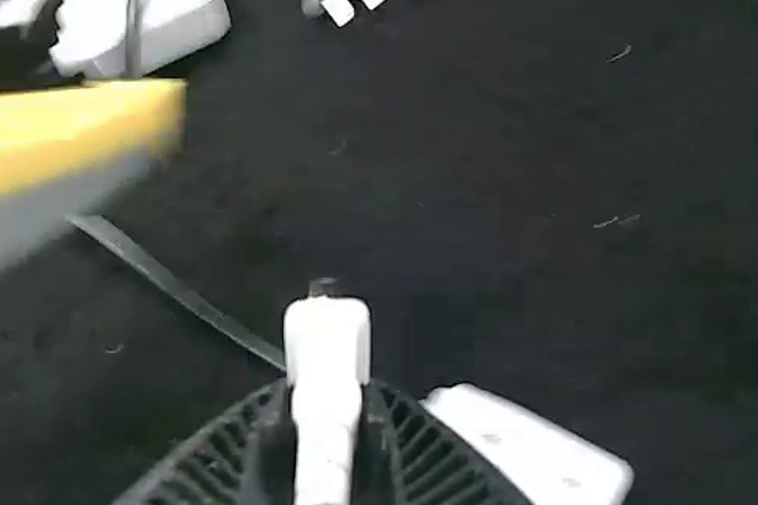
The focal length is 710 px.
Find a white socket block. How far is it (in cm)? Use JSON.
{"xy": [530, 463], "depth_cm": 16.9}
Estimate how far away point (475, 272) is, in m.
0.210
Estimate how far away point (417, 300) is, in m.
0.207
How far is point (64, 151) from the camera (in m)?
0.108
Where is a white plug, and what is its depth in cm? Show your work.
Pixel: (324, 410)
Endpoints: (292, 414), (360, 414)
Span in the image = 360 - 292 = 68 px
Physical span ~ 1.2 cm
Depth = focal length * physical span / span in the image = 710 * 1.2 / 68 = 12.5 cm
